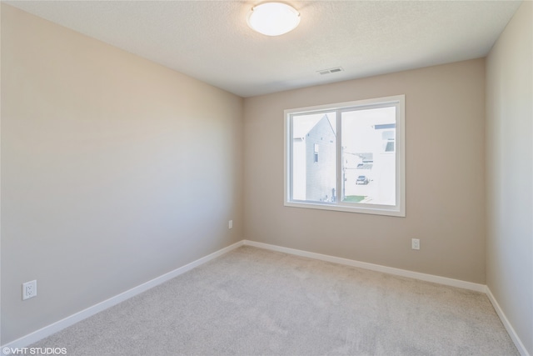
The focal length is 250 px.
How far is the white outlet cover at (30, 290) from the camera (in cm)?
182.6
